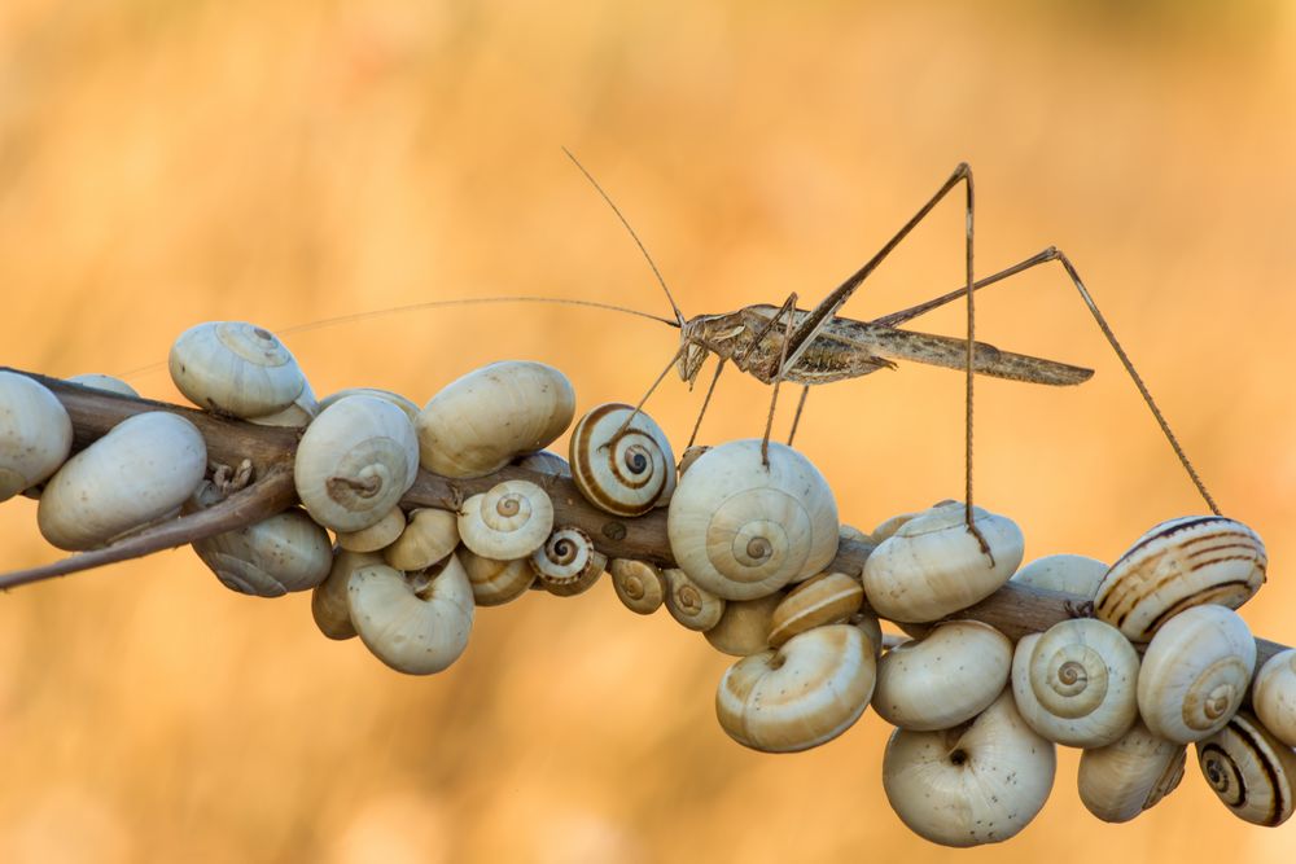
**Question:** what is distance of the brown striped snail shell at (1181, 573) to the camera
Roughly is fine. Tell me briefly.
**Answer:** It's roughly 184 millimetres from the lens.

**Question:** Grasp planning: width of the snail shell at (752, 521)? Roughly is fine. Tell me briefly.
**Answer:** Around 16 millimetres, I'd say.

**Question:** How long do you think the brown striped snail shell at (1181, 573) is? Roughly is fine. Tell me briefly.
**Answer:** I'd say 16 millimetres.

